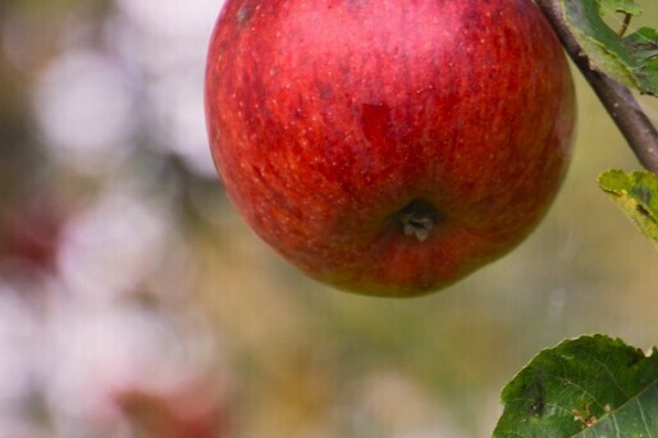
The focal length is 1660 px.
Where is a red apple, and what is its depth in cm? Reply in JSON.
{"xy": [385, 113], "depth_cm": 37.2}
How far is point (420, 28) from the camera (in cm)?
37.3
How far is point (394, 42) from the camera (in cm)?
37.2
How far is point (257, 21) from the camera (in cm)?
38.2
